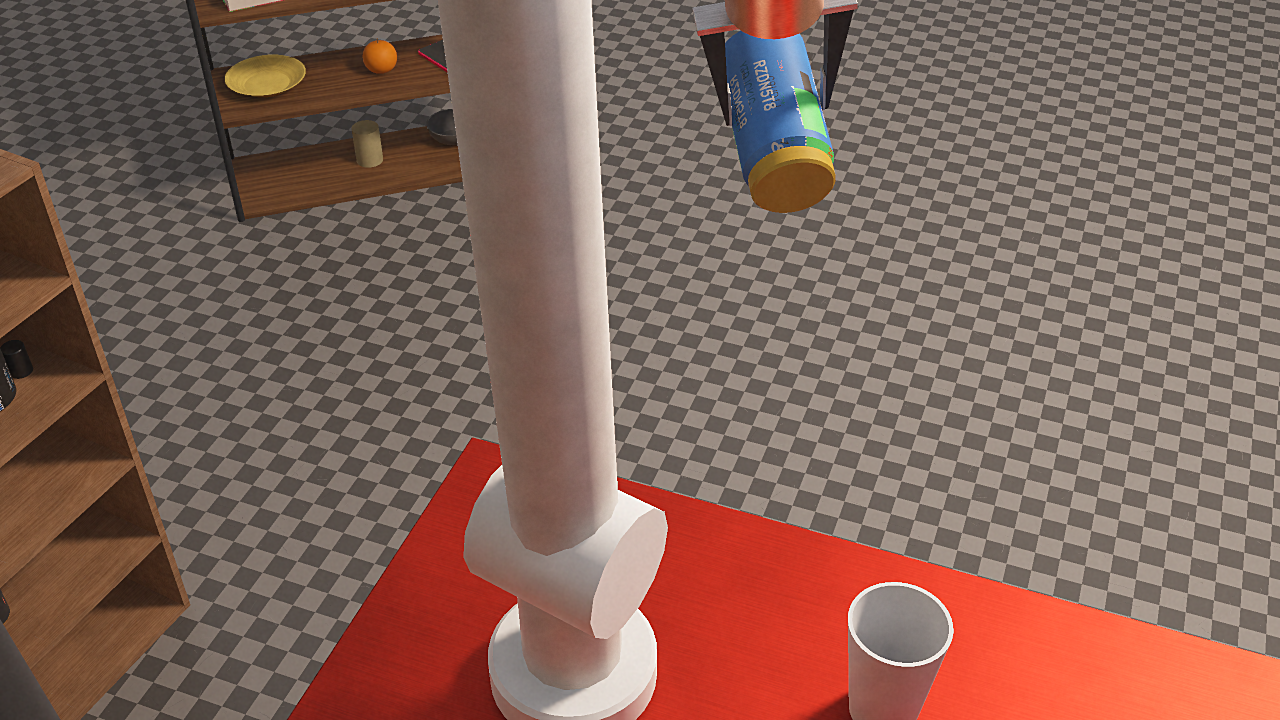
Where along the depth axis is the jar at (778, 123), counting from the camera?
Answer:
About 983 mm
How far off is the cup at (895, 637) from whoever took this picture?
Answer:
About 1050 mm
How far does the camera sit from the spot at pixel (835, 197)?
Answer:
About 2759 mm
Tell me: the spot at pixel (747, 528) or the spot at pixel (596, 510), which is nearer the camera?
Answer:
The spot at pixel (596, 510)
